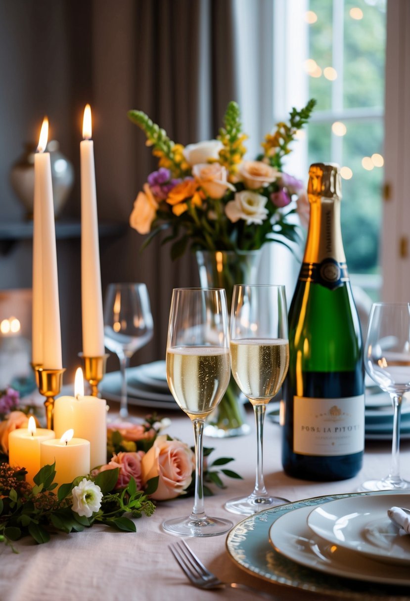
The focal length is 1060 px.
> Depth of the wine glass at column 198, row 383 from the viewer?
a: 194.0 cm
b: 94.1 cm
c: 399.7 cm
b: 94.1 cm
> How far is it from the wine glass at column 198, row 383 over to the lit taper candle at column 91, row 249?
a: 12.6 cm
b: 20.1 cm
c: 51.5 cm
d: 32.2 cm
b: 20.1 cm
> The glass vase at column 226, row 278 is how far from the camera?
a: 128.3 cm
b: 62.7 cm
a: 128.3 cm
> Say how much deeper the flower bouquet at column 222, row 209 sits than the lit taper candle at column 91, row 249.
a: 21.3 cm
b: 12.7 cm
a: 21.3 cm
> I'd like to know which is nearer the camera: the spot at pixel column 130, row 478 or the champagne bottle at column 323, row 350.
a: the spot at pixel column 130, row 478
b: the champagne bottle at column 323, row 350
a: the spot at pixel column 130, row 478
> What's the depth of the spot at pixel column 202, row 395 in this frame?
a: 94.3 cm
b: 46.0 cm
a: 94.3 cm
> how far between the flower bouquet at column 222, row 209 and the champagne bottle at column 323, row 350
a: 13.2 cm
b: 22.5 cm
b: 22.5 cm
